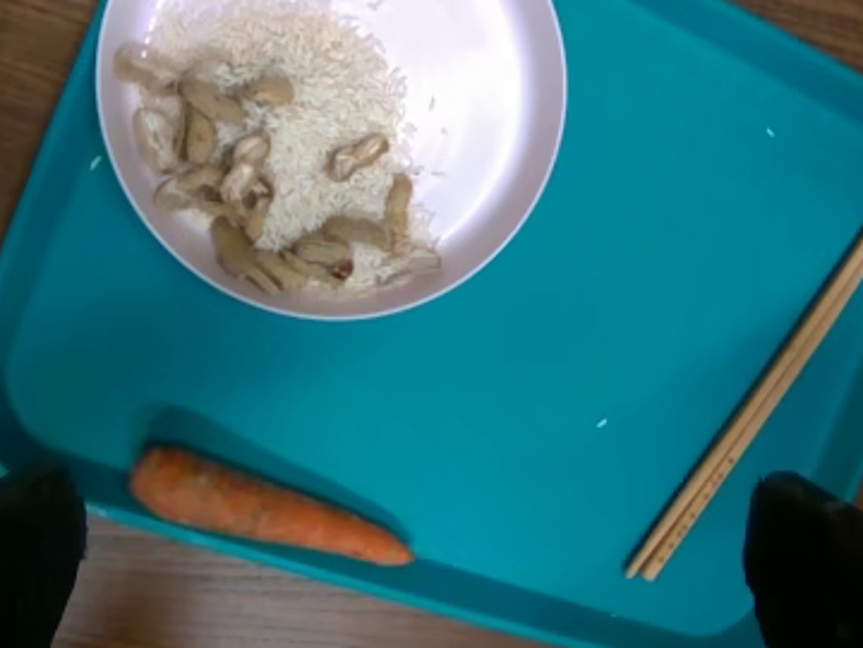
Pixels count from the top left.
If you stood behind the camera looking the way it points, which hand would be on the side of the carrot: left or right?
Left.
If the carrot were pushed to the left in the image, would it end up nearer the photo's centre?
No.
